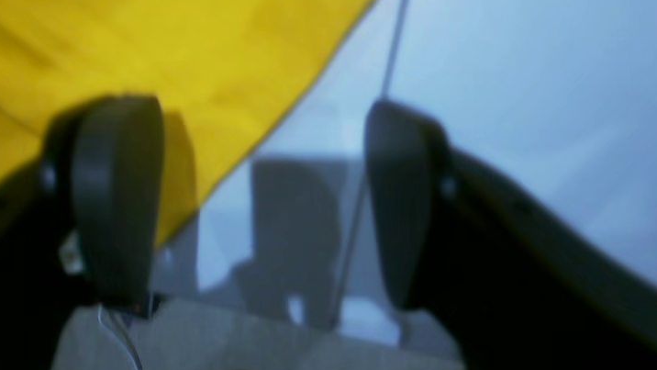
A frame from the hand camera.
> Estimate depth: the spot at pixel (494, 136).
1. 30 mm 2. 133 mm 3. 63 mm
2. 133 mm
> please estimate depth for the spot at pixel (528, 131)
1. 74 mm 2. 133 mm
2. 133 mm
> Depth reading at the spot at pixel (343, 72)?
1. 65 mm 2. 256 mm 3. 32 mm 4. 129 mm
4. 129 mm
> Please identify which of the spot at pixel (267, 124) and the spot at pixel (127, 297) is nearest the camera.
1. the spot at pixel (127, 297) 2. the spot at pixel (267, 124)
1. the spot at pixel (127, 297)
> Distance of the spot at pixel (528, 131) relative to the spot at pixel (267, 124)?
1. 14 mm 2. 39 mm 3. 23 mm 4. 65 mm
4. 65 mm
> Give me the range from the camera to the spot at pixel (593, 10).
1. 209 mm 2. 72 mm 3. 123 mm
3. 123 mm
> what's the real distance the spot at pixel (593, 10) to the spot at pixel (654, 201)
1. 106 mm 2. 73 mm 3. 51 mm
3. 51 mm
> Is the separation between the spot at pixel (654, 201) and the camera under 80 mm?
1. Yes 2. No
2. No
